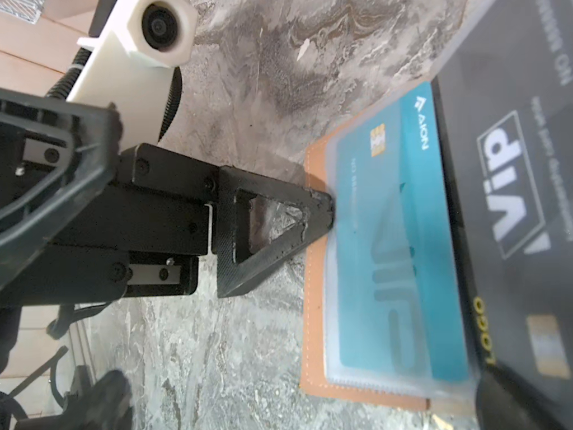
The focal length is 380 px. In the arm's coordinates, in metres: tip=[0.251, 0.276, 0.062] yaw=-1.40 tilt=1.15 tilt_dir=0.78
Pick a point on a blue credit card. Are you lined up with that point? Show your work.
Blue credit card: pixel (400, 309)
Spot straight below the gripper: (392, 378)
Offset right in the image ~ 0.006 m
Offset up in the image ~ 0.018 m
Image right, in the arm's axes = (cos(yaw), sin(yaw)) = (cos(-1.40), sin(-1.40)) = (0.170, -0.985)
Image up, in the arm's axes = (-sin(yaw), cos(yaw)) = (0.985, 0.170)
Move = offset right * image right + offset up * image up = 0.006 * (0.170, -0.985) + 0.018 * (0.985, 0.170) = (0.019, -0.003) m
New position = tip + move = (0.251, 0.276) + (0.019, -0.003) = (0.270, 0.273) m
Distance to move = sqrt(0.019**2 + (-0.003)**2) = 0.019 m
Lined up (within 0.02 m)? 0.019 < 0.02, so yes
